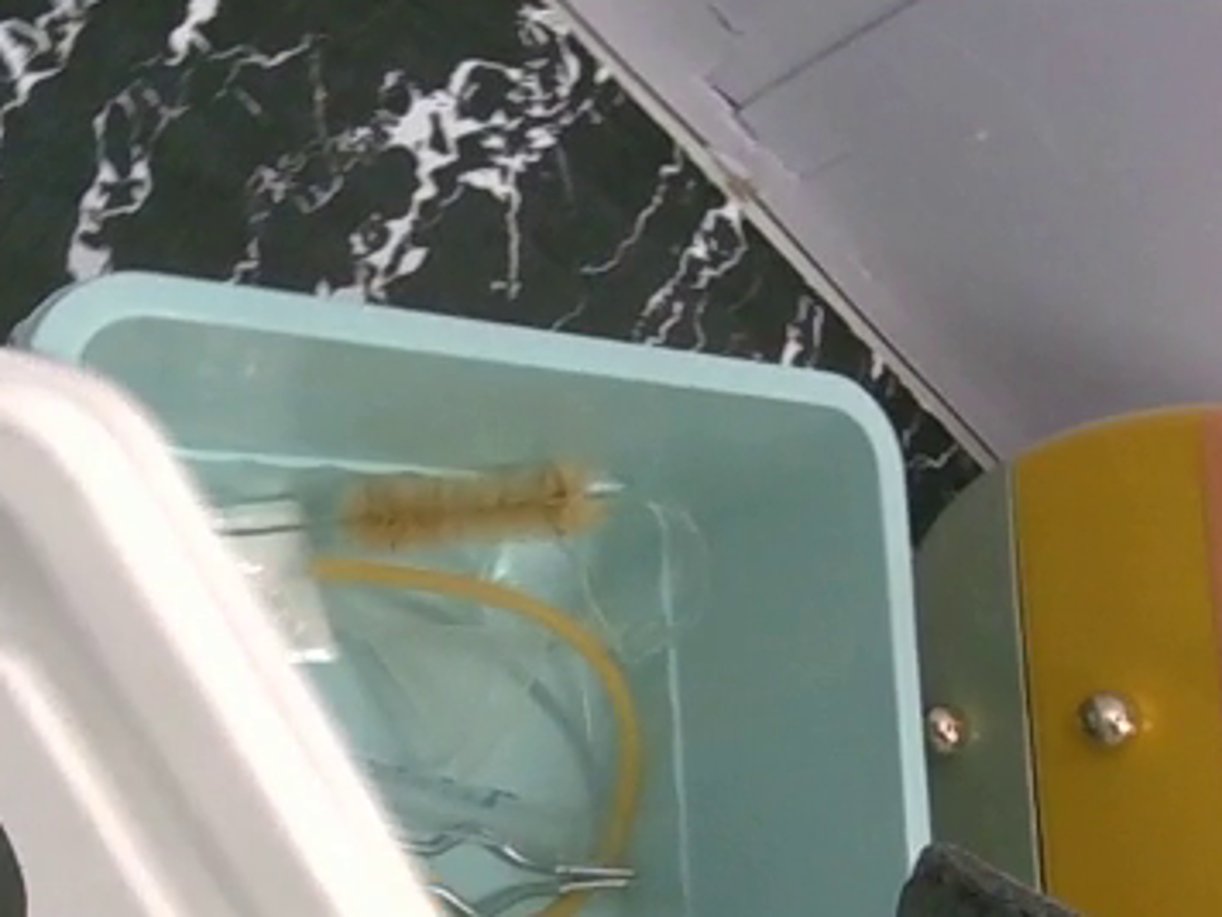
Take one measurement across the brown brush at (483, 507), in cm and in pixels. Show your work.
Actual size ≈ 9.0 cm
Edge pixels: (340, 519), (600, 498)
Size in pixels = √((600 - 340)² + (519 - 498)²) = 261 px
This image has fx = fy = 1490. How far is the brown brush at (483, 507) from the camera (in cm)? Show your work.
Distance = focal length · actual size / size in pixels = 1490 · 9.0 / 261 = 51.4 cm
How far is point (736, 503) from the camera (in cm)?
52.8
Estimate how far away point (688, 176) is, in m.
0.650
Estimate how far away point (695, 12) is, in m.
0.624
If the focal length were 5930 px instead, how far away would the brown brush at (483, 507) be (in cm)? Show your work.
Distance = focal length · actual size / size in pixels = 5930 · 9.0 / 261 = 204.5 cm
